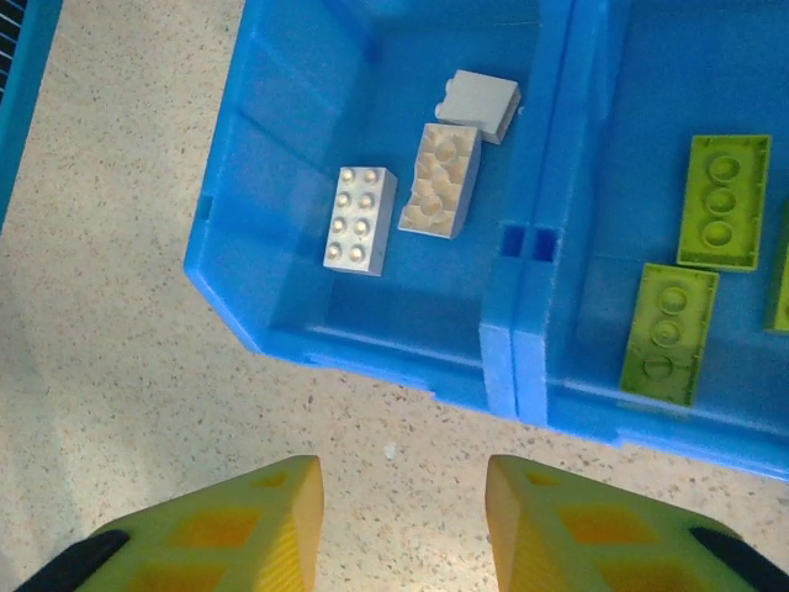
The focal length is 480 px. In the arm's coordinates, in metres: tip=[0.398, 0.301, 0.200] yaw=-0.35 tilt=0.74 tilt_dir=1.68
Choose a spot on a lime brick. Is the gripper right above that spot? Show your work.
Lime brick: pixel (727, 169)
Going straight down, the gripper lands at: (531, 424)
Gap right in the picture ≈ 0.101 m
Gap up in the picture ≈ 0.120 m
Picture right, in the arm's axes = (cos(yaw), sin(yaw)) = (cos(-0.35), sin(-0.35)) = (0.939, -0.343)
Picture up, in the arm's axes = (-sin(yaw), cos(yaw)) = (0.343, 0.939)
Move = gap right × picture right + gap up × picture up = 0.101 × (0.939, -0.343) + 0.120 × (0.343, 0.939) = (0.136, 0.078) m
Target = tip + move = (0.398, 0.301) + (0.136, 0.078) = (0.534, 0.379) m
Length of the move = √(0.136² + 0.078²) = 0.157 m
Lined up (within 0.02 m)? 0.157 ≥ 0.02, so no
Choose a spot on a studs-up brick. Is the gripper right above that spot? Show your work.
Studs-up brick: pixel (358, 239)
Going straight down, the gripper lands at: (531, 424)
Gap right in the picture ≈ -0.091 m
Gap up in the picture ≈ 0.107 m
Picture right, in the arm's axes = (cos(yaw), sin(yaw)) = (cos(-0.35), sin(-0.35)) = (0.939, -0.343)
Picture up, in the arm's axes = (-sin(yaw), cos(yaw)) = (0.343, 0.939)
Move = gap right × picture right + gap up × picture up = -0.091 × (0.939, -0.343) + 0.107 × (0.343, 0.939) = (-0.049, 0.132) m
Target = tip + move = (0.398, 0.301) + (-0.049, 0.132) = (0.349, 0.433) m
Length of the move = √((-0.049)² + 0.132²) = 0.141 m
Lined up (within 0.02 m)? 0.141 ≥ 0.02, so no
